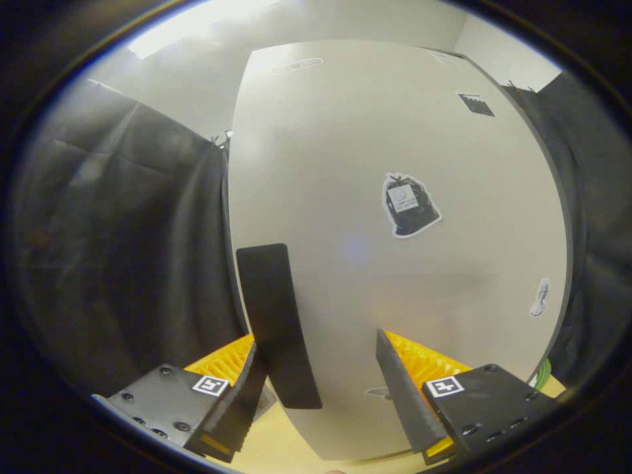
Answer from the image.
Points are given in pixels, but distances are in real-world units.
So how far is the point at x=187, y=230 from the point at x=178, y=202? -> 130 mm
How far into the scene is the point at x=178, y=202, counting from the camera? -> 682 mm
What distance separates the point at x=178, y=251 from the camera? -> 659 mm
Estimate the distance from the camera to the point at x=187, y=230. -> 711 mm
